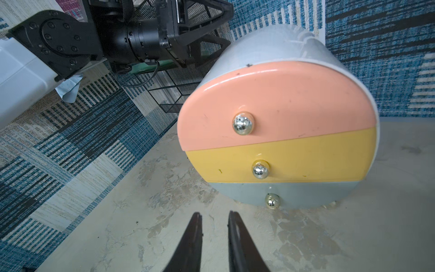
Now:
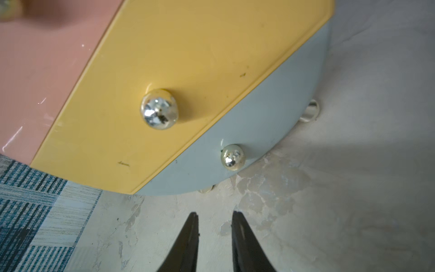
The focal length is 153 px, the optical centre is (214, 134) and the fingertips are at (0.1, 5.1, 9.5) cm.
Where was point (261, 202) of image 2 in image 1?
[299, 254]
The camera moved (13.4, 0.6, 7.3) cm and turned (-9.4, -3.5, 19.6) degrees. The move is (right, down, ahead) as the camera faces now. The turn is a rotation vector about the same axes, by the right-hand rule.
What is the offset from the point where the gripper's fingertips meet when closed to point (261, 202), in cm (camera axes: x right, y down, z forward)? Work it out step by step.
Same point in image 1: (299, 254)
Lens distortion: small
With the camera's turn undone = (299, 254) rotated by (9.4, 3.5, -19.6) degrees = (333, 189)
Disparity in x = 333 - 261 = 72 px
Pixels from centre = 333 - 214 = 119 px
Depth = (focal length · move right - pixels from centre · move ahead) / disparity = (153 · 13.4 - 119 · 7.3) / 72 = (2050.2 - 868.7) / 72 = 1181.5 / 72 = 16.4 cm
Right of the camera ≈ 5.0 cm
Down from the camera ≈ 6.8 cm
From the fingertips = (right, down, depth) - fingertips = (5.0, 6.8, 16.4) - (0.1, 5.1, 9.5) = (4.9, 1.7, 6.9) cm
Between the fingers? no
